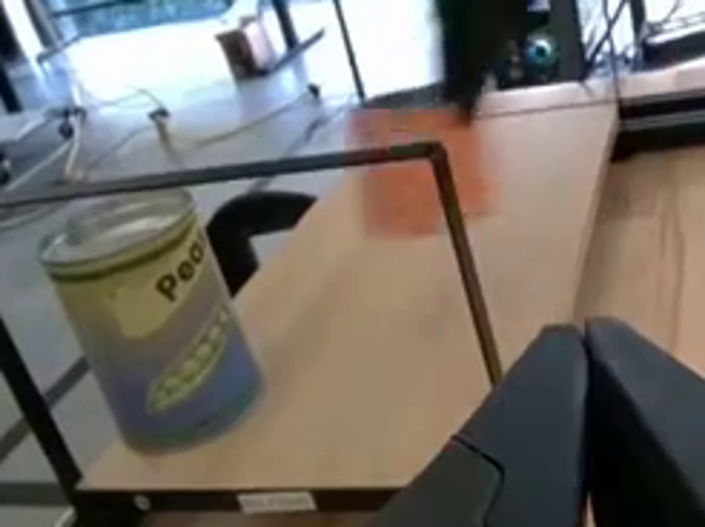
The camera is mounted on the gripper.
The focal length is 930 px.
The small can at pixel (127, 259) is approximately 6.2 centimetres in width.
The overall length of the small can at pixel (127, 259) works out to 10.9 centimetres.
